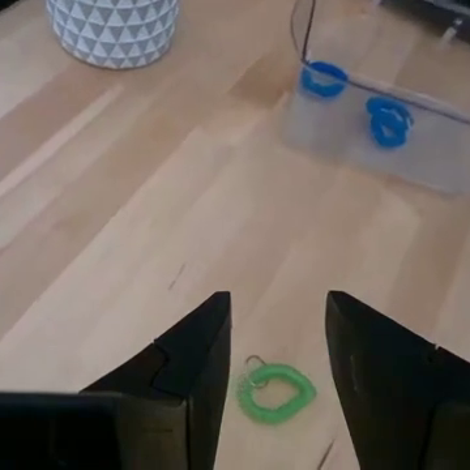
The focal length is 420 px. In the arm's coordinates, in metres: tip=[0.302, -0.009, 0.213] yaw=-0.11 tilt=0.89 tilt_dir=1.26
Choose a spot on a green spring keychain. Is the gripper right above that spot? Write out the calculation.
Green spring keychain: pixel (266, 372)
Where the gripper would land: (168, 417)
Offset right in the picture ≈ 0.072 m
Offset up in the picture ≈ 0.033 m
Picture right, in the arm's axes = (cos(yaw), sin(yaw)) = (cos(-0.11), sin(-0.11)) = (0.994, -0.110)
Picture up, in the arm's axes = (-sin(yaw), cos(yaw)) = (0.110, 0.994)
Move = offset right × picture right + offset up × picture up = 0.072 × (0.994, -0.110) + 0.033 × (0.110, 0.994) = (0.075, 0.025) m
Goal = tip + move = (0.302, -0.009) + (0.075, 0.025) = (0.377, 0.016) m
Distance to move = √(0.075² + 0.025²) = 0.079 m
Lined up (within 0.02 m)? 0.079 ≥ 0.02, so no
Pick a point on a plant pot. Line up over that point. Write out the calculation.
Plant pot: pixel (115, 33)
Where the gripper would land: (168, 417)
Offset right in the picture ≈ -0.078 m
Offset up in the picture ≈ 0.322 m
Picture right, in the arm's axes = (cos(yaw), sin(yaw)) = (cos(-0.11), sin(-0.11)) = (0.994, -0.110)
Picture up, in the arm's axes = (-sin(yaw), cos(yaw)) = (0.110, 0.994)
Move = offset right × picture right + offset up × picture up = -0.078 × (0.994, -0.110) + 0.322 × (0.110, 0.994) = (-0.042, 0.329) m
Goal = tip + move = (0.302, -0.009) + (-0.042, 0.329) = (0.260, 0.320) m
Distance to move = √((-0.042)² + 0.329²) = 0.332 m
Lined up already (within 0.02 m)? 0.332 ≥ 0.02, so no
